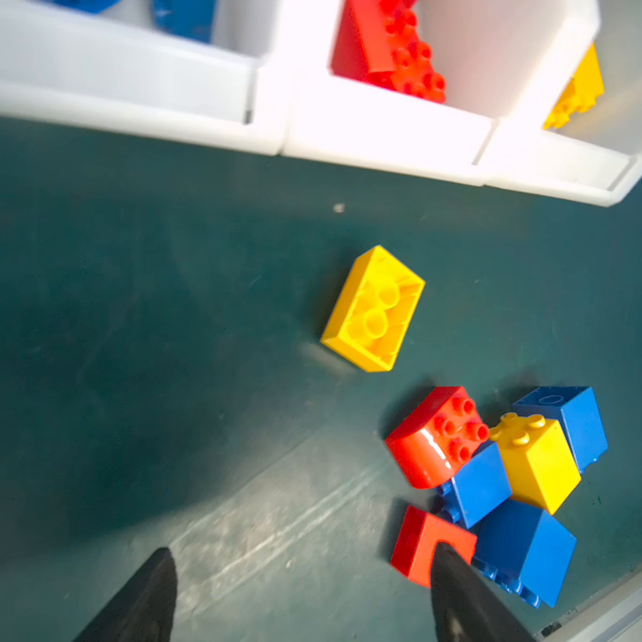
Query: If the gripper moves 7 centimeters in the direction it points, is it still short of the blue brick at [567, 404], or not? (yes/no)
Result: yes
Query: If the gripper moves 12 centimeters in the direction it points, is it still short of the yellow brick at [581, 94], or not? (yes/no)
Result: yes
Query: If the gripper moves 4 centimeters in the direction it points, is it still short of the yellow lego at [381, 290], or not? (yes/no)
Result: yes
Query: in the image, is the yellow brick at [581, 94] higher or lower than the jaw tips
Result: higher
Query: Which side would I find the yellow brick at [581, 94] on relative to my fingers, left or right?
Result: right
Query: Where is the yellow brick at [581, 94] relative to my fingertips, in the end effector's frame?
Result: right 180 millimeters, up 116 millimeters, forward 206 millimeters
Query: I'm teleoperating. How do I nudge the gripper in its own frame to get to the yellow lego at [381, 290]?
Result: right 41 millimeters, up 29 millimeters, forward 107 millimeters
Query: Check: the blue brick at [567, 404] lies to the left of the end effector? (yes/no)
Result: no
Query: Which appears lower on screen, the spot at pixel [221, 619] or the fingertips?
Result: the spot at pixel [221, 619]
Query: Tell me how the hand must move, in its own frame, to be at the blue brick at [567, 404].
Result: right 155 millimeters, down 36 millimeters, forward 108 millimeters
